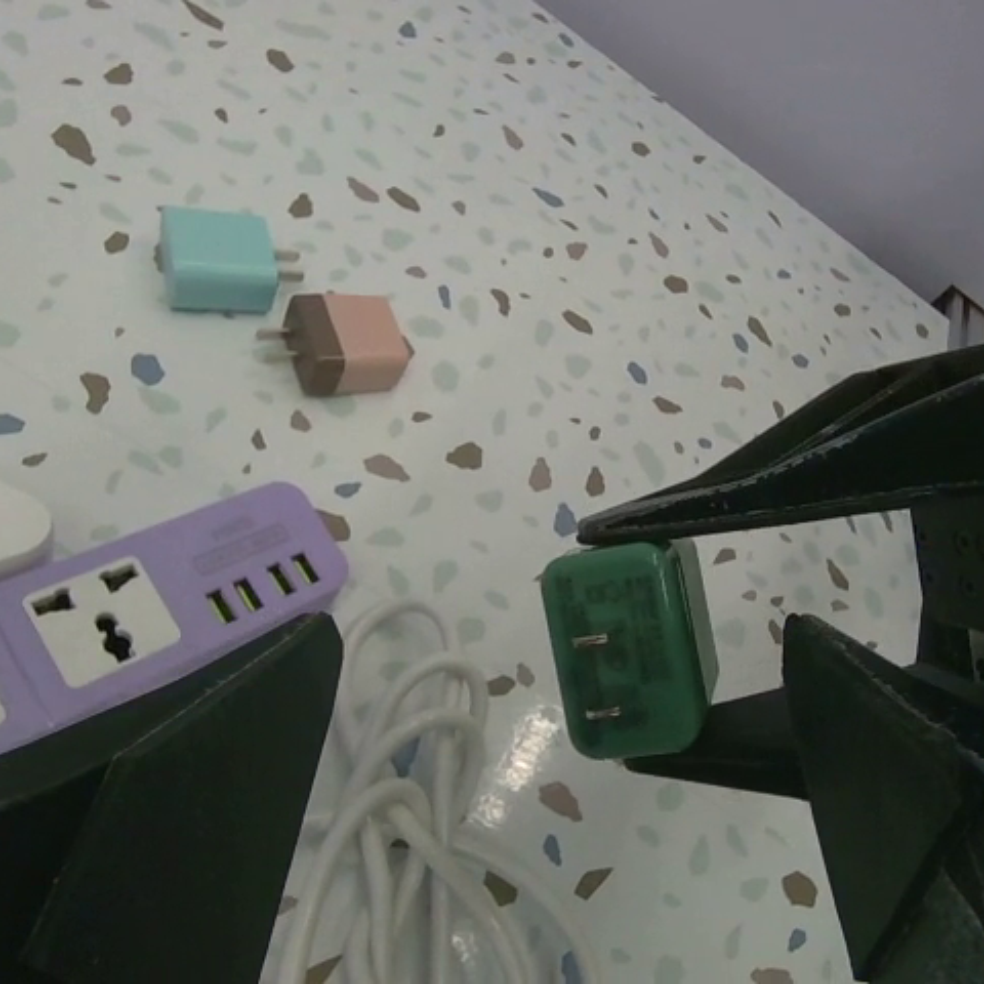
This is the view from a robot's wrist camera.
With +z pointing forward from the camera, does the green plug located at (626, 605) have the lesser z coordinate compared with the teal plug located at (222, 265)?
Yes.
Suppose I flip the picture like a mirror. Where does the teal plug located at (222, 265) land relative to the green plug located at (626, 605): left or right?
Right.
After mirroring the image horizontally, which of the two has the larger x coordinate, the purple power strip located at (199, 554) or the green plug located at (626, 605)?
The purple power strip.
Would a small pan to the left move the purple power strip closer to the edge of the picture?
No.
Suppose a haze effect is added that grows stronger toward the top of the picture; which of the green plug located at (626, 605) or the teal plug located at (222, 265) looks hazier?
The teal plug.
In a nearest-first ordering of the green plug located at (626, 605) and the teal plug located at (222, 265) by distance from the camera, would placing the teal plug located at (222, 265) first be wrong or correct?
Wrong.
